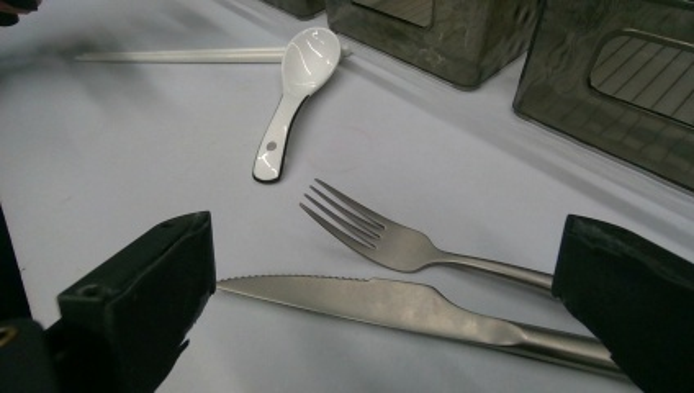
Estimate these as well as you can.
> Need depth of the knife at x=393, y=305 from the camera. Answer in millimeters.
144 mm.
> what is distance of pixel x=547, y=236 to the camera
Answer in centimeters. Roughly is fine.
16 cm.
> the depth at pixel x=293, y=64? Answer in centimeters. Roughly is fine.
25 cm.
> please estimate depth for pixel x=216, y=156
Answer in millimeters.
219 mm.
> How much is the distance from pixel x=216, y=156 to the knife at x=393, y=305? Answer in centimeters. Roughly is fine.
14 cm.
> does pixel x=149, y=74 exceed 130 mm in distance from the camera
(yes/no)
Yes.
